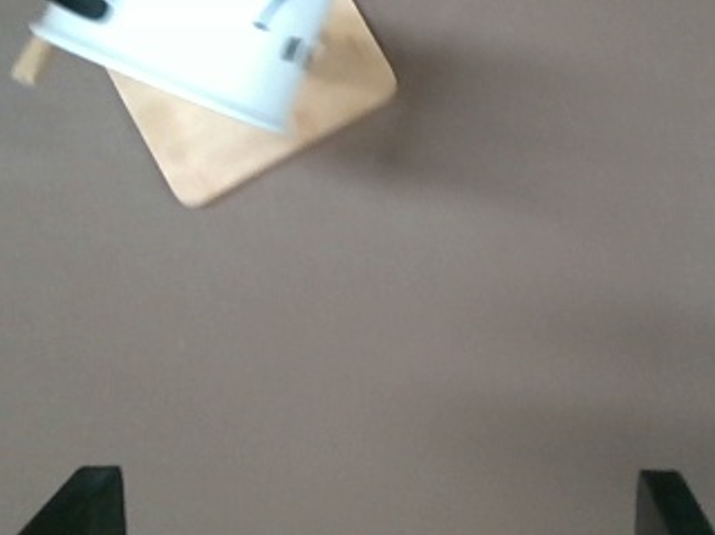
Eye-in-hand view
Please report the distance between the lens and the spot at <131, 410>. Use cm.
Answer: 58.6 cm.
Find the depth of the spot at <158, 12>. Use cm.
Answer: 27.6 cm.
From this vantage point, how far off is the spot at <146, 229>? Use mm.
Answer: 579 mm.
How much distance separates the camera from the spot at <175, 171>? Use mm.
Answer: 567 mm.
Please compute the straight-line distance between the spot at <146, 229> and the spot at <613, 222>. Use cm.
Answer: 30.2 cm.
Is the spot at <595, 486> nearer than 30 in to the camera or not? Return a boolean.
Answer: True
